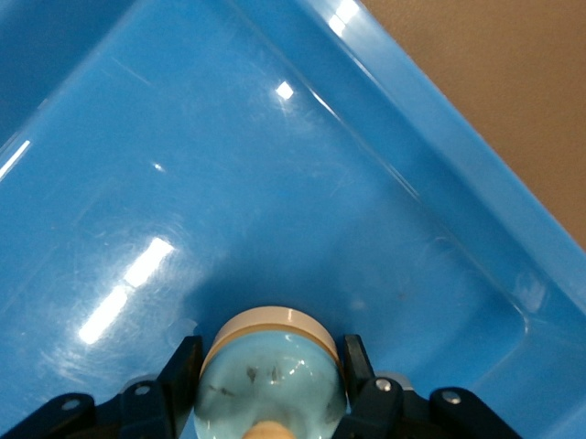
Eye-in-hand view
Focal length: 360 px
Which has the lower depth value, the spot at x=512, y=72 or the light-blue domed bell at pixel x=272, y=379?
light-blue domed bell at pixel x=272, y=379

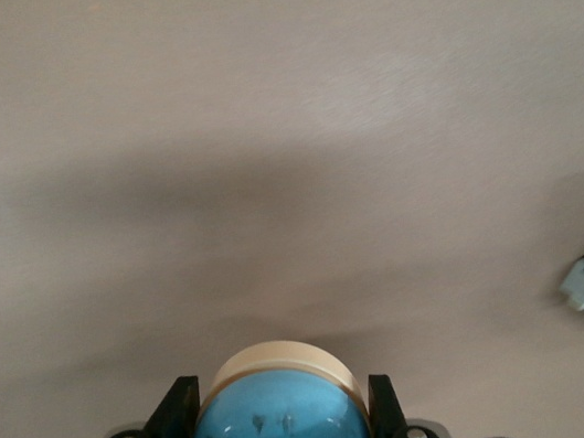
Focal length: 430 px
Which has the lower depth value, the spot at x=552, y=95 or the blue bell at pixel x=280, y=428?
blue bell at pixel x=280, y=428

